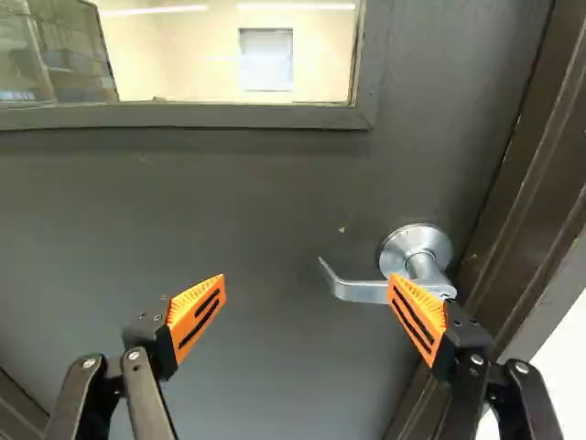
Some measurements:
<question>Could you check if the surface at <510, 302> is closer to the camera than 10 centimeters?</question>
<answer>no</answer>
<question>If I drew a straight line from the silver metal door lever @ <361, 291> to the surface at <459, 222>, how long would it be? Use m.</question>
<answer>0.145 meters</answer>
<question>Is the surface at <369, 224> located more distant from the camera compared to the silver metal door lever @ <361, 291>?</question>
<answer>yes</answer>
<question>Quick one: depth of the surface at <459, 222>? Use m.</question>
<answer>0.251 meters</answer>
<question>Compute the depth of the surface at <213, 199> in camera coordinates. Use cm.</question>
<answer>25.4 centimeters</answer>
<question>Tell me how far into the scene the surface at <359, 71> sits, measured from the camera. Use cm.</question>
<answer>18.6 centimeters</answer>
